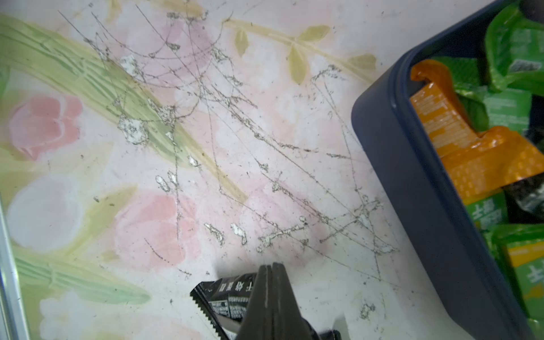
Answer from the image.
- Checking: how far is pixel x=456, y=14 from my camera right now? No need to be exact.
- Approximately 15 centimetres
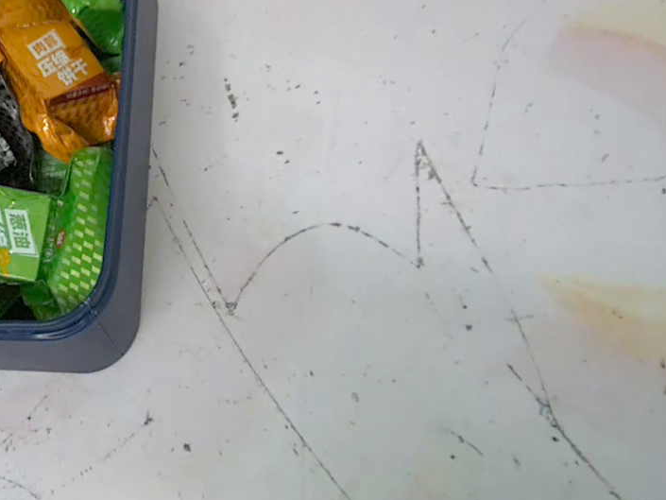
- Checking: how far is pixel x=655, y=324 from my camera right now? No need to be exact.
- Approximately 27 centimetres
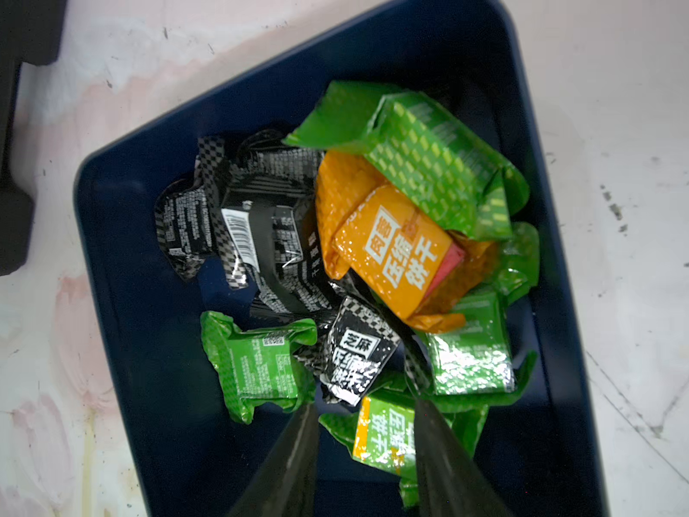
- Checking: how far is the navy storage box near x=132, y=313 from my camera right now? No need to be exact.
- Approximately 15 centimetres
